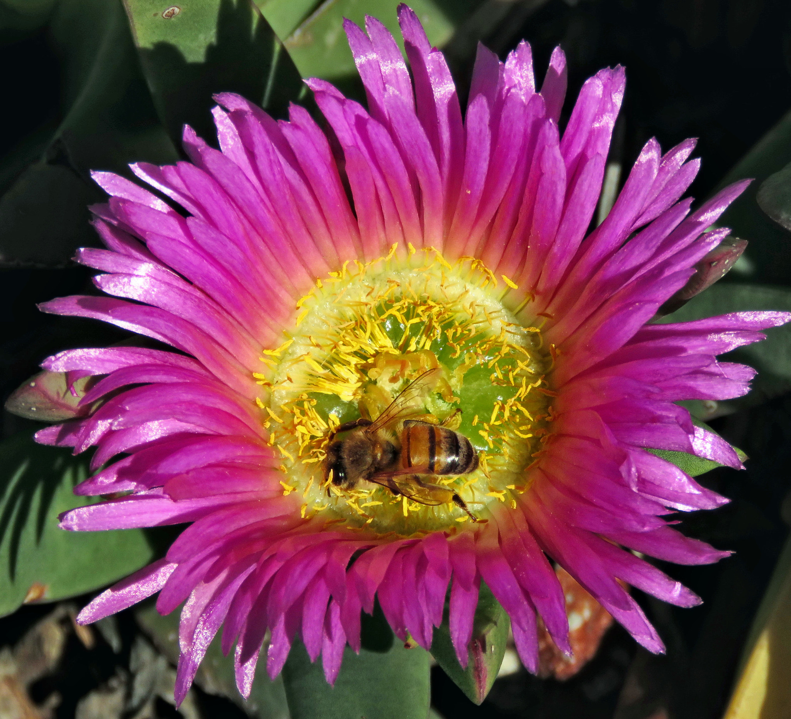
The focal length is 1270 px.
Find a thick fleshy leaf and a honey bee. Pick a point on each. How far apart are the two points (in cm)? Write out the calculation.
Thick fleshy leaf: pixel (477, 648), depth ~ 9.9 cm
Honey bee: pixel (402, 452), depth ~ 11.1 cm
Gap across the image ~ 1.6 cm
Depth gap = 11.1 - 9.9 = 1.2 cm
Distance = sqrt(gap across the image**2 + depth gap**2) = sqrt(1.6**2 + 1.2**2) = 2.0 cm
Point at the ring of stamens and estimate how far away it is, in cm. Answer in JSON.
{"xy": [390, 355], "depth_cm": 12.3}
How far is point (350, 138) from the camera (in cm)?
10.9
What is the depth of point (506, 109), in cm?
10.6
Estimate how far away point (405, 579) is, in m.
0.101
